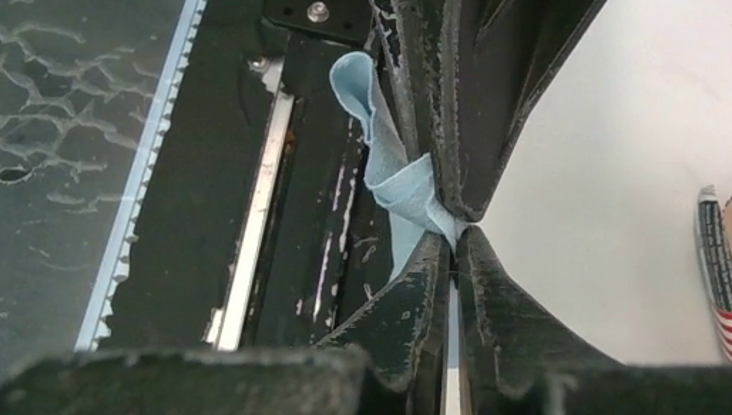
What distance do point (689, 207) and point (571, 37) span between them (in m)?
0.339

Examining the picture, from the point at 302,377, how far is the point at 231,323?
336 millimetres

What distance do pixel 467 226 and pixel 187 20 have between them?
0.326 m

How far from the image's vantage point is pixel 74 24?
0.394 meters

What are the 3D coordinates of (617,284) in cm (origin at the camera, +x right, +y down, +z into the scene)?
(16.9, 5.2, 39.6)

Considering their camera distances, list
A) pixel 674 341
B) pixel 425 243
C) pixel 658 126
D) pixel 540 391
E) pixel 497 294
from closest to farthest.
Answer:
pixel 540 391
pixel 497 294
pixel 425 243
pixel 674 341
pixel 658 126

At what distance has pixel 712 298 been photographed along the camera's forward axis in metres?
0.373

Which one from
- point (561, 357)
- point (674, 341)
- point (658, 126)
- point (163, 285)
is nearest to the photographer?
point (561, 357)

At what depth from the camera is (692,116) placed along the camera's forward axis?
441mm

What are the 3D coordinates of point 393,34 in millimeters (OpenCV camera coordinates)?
(6, -35, 123)

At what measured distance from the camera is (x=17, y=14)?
0.392 meters

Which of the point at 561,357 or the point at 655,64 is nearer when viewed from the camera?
the point at 561,357

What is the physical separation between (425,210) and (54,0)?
0.356m

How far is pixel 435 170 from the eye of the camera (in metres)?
0.128

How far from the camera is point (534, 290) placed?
0.388 m

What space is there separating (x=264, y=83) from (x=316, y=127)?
4.4 centimetres

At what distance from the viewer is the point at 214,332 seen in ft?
1.170

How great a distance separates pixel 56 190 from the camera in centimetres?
36.7

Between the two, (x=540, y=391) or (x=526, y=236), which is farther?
(x=526, y=236)

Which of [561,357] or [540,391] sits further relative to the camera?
[561,357]

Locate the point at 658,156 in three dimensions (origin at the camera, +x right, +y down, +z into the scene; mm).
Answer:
(217, -37, 427)

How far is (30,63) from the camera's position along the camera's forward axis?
38.4cm

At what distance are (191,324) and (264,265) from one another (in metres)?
0.049
